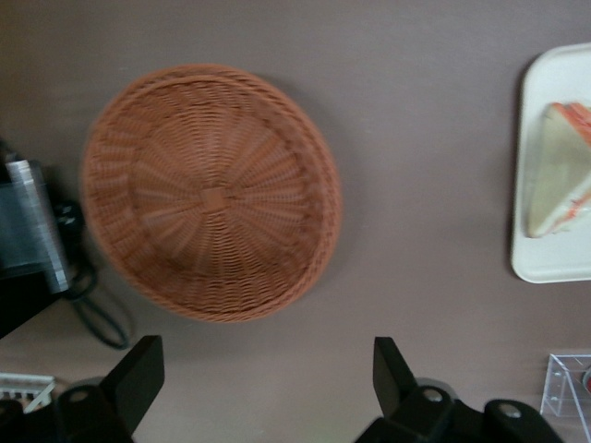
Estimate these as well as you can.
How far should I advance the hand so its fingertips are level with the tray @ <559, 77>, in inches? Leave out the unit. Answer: 9.6
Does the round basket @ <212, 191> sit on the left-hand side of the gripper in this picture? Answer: Yep
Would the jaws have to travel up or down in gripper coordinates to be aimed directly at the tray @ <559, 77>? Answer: up
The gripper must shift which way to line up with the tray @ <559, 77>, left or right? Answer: right
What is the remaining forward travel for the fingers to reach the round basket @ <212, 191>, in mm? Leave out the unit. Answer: 289
